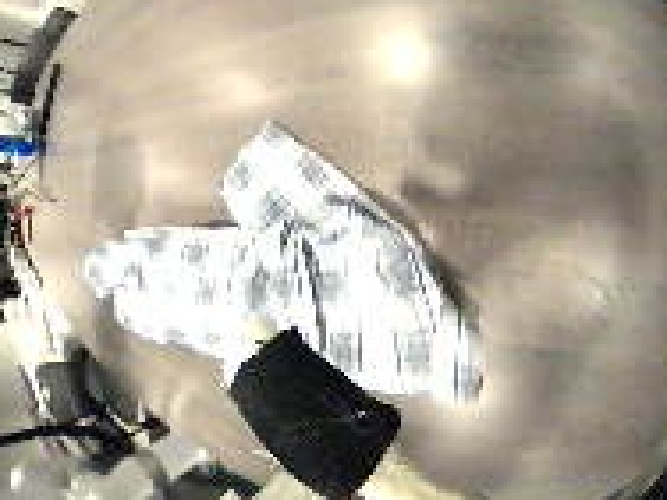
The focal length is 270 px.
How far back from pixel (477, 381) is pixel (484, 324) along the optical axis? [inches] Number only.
1.5

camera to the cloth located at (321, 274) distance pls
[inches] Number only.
9.3

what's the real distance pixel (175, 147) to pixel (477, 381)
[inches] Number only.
17.5

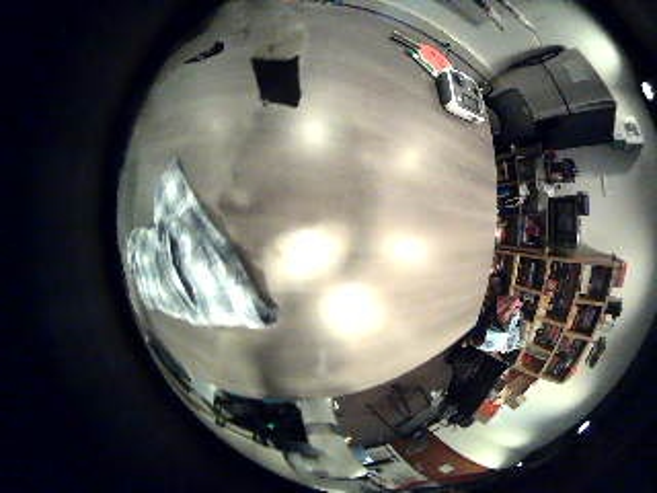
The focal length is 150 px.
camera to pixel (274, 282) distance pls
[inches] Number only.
7.3

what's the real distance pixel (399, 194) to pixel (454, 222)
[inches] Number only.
6.6

